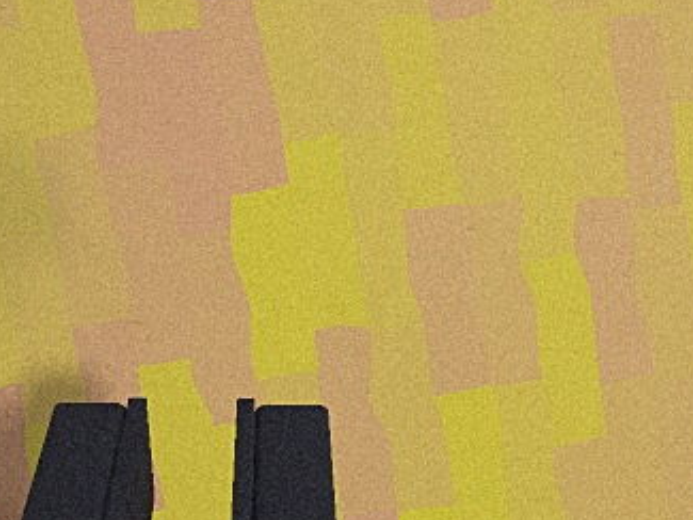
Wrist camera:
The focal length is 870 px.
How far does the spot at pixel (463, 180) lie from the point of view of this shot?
20.5cm.
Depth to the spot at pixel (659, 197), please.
21.4cm.
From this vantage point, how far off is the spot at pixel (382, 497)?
21.3cm.
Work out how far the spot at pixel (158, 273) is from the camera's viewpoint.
19.6cm.
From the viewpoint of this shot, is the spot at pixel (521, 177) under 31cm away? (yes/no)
Yes.
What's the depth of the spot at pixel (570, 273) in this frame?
21.3cm.
